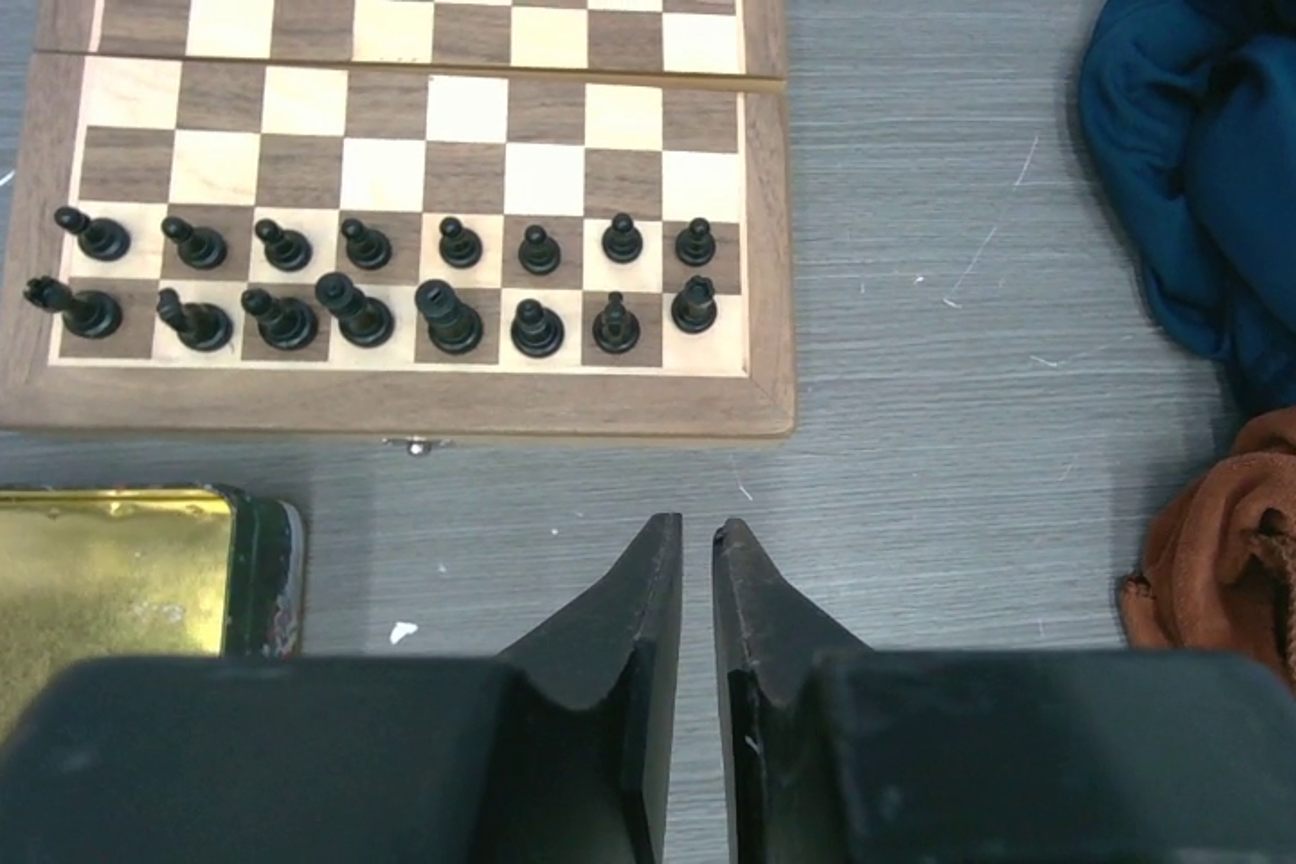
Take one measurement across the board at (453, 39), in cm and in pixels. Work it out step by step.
Real span ~ 28.6 cm
Edges: (38, 39), (783, 39)
Span in pixels = 783 - 38 = 745 px
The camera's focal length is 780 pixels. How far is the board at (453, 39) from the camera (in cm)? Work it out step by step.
Distance = focal length * real span / span in pixels = 780 * 28.6 / 745 = 29.9 cm
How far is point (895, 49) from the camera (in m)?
0.360
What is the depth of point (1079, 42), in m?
0.371
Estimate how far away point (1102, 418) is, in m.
0.340
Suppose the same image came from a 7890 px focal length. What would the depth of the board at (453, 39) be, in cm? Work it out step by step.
Distance = focal length * real span / span in pixels = 7890 * 28.6 / 745 = 302.9 cm
